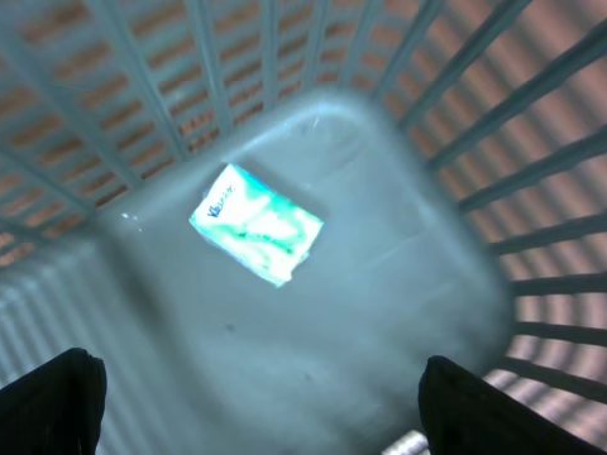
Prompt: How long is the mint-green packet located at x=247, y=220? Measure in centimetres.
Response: 7.6 cm

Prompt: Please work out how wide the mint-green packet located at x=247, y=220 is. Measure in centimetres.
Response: 4.9 cm

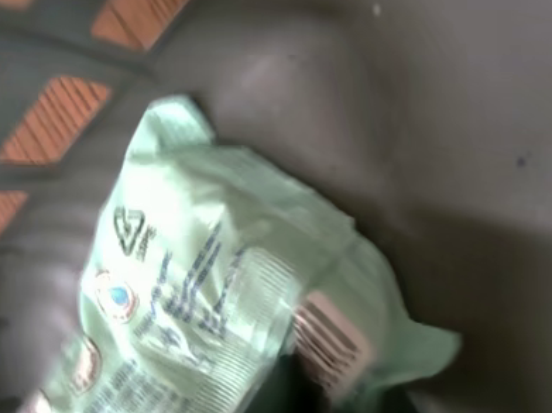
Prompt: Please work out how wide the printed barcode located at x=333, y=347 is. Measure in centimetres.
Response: 1.5 cm

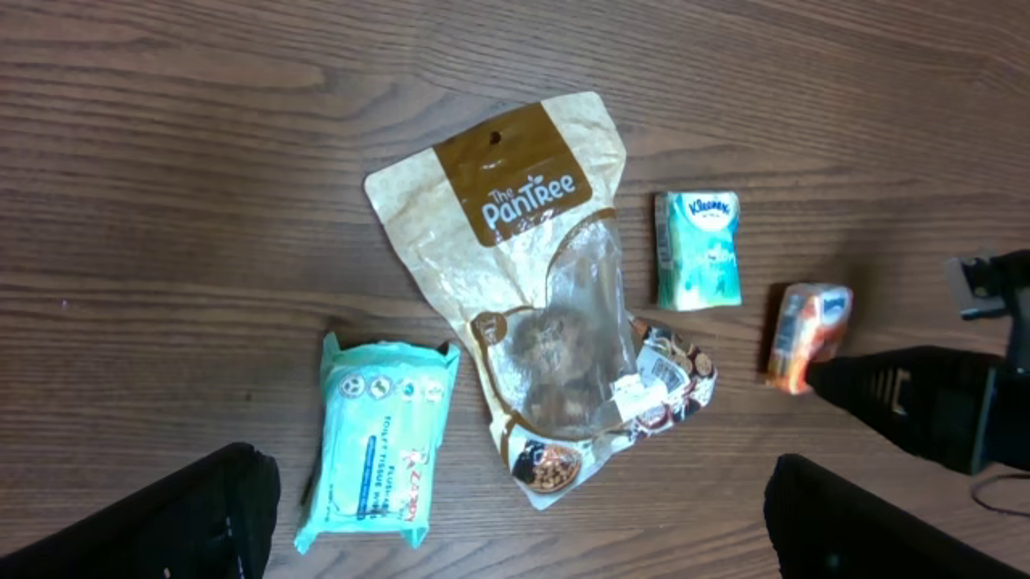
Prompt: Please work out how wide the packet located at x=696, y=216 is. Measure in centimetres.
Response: 4.8 cm

